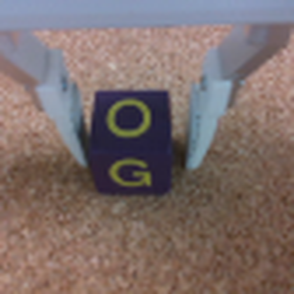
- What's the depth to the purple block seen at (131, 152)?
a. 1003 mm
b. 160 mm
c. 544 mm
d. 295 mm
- b. 160 mm
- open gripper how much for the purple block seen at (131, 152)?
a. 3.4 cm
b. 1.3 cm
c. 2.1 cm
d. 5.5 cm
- a. 3.4 cm
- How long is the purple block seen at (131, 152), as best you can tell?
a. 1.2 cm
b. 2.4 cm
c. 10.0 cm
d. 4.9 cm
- d. 4.9 cm
